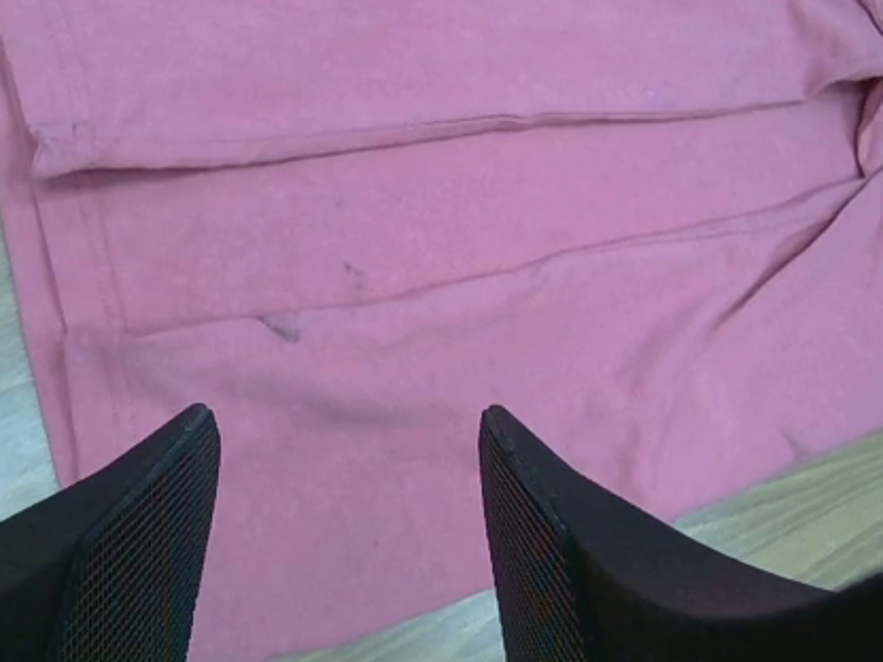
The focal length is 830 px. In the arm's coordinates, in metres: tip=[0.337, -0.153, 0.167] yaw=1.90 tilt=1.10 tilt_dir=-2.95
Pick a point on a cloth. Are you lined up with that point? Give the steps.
Cloth: pixel (667, 170)
Going straight down, the gripper lands at: (250, 458)
Gap right in the picture ≈ 0.175 m
Gap up in the picture ≈ 0.124 m
Picture right, in the arm's axes = (cos(yaw), sin(yaw)) = (cos(1.90), sin(1.90)) = (-0.323, 0.946)
Picture up, in the arm's axes = (-sin(yaw), cos(yaw)) = (-0.946, -0.323)
Move = gap right × picture right + gap up × picture up = 0.175 × (-0.323, 0.946) + 0.124 × (-0.946, -0.323) = (-0.174, 0.125) m
New position = tip + move = (0.337, -0.153) + (-0.174, 0.125) = (0.163, -0.028) m
Length of the move = √((-0.174)² + 0.125²) = 0.214 m
Lined up (within 0.02 m)? 0.214 ≥ 0.02, so no
